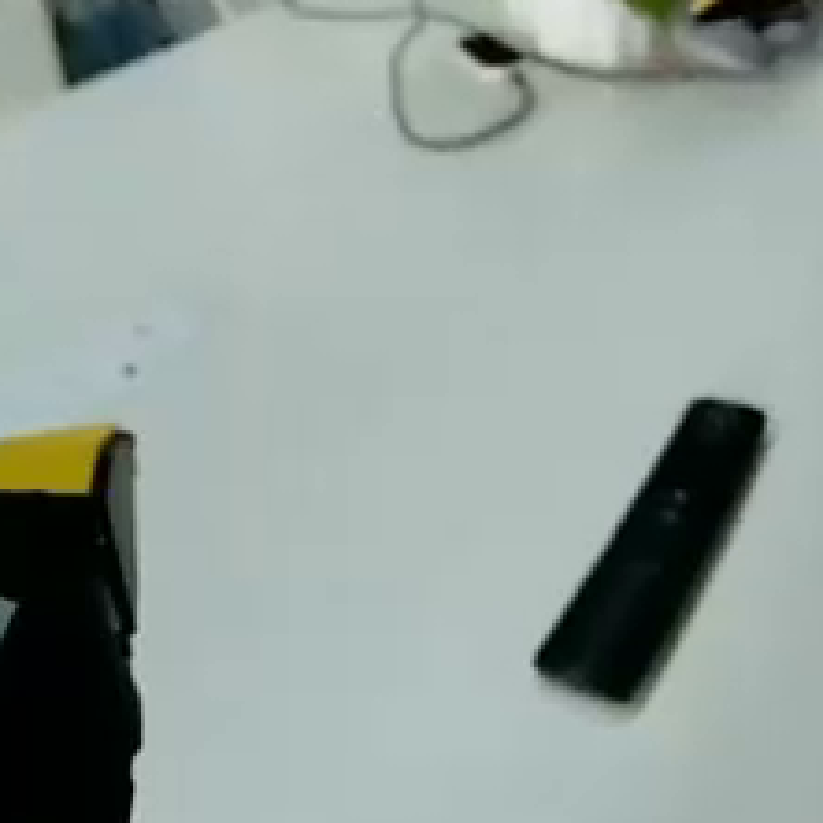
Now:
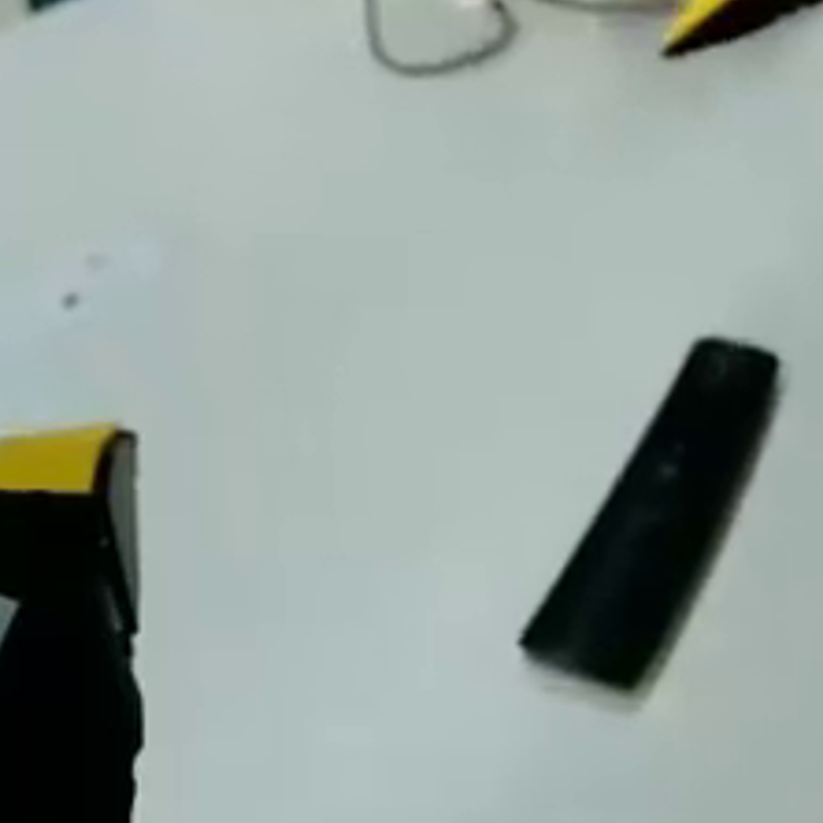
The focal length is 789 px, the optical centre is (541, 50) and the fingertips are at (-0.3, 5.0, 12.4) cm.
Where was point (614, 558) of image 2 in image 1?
[623, 586]
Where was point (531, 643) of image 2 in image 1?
[545, 662]
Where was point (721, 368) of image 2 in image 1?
[716, 424]
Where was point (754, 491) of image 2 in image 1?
[743, 528]
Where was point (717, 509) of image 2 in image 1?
[709, 543]
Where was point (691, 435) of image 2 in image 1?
[689, 483]
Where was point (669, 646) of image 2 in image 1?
[662, 661]
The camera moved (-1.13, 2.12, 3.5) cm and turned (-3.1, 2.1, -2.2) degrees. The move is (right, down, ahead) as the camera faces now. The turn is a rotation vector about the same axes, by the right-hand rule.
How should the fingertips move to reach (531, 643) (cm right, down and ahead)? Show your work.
In image 1: (545, 662)
Lens distortion: too large to triangulate
Depth ≈ 17.6 cm
Right of the camera ≈ -0.3 cm
Down from the camera ≈ 16.7 cm
From the fingertips = (right, down, depth) − fingertips = (-0.3, 16.7, 17.6) − (-0.3, 5.0, 12.4) = (0.0, 11.7, 5.2) cm
Would the fingertips close on that exact spot? no
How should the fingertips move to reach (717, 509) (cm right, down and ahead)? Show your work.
In image 1: (709, 543)
Lens distortion: significant, but it mostly cancels in the depth
Without the rotation = (709, 543) rotated by (3.1, -2.1, 2.2) degrees = (657, 488)
Shift in x = 657 − 717 = -60 px
Pixels from centre = 657 − 541 = 116 px
Depth = (focal length × move right − pixels from centre × move ahead) ÷ shift = (789 × (-1.13) − 116 × 3.5) ÷ (-60) = (-891.57 − 406) ÷ (-60) = -1297.57 ÷ (-60) = 21.6 cm
Right of the camera ≈ 5.6 cm
Down from the camera ≈ 14.6 cm
From the fingertips = (right, down, depth) − fingertips = (5.6, 14.6, 21.6) − (-0.3, 5.0, 12.4) = (5.9, 9.6, 9.2) cm
Would the fingertips close on that exact spot? no
